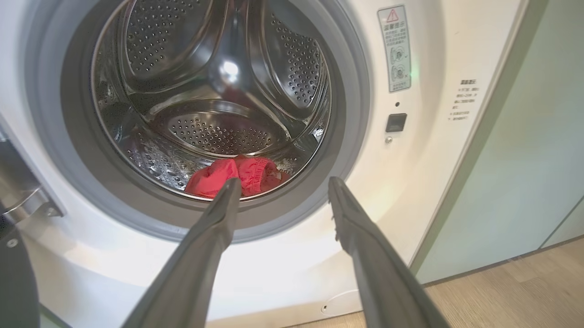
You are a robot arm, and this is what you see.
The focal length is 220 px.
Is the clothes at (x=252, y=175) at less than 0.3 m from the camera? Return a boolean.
false

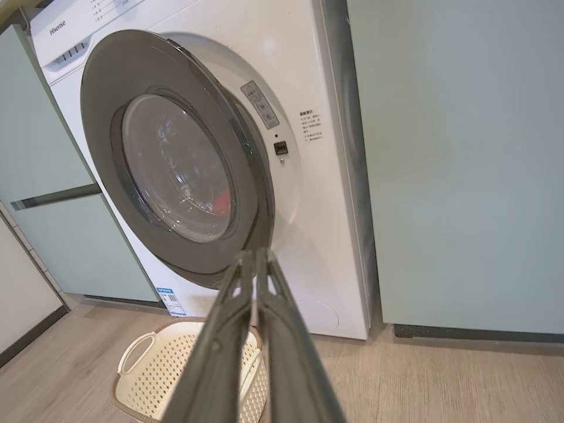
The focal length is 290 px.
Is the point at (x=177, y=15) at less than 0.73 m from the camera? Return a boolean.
true

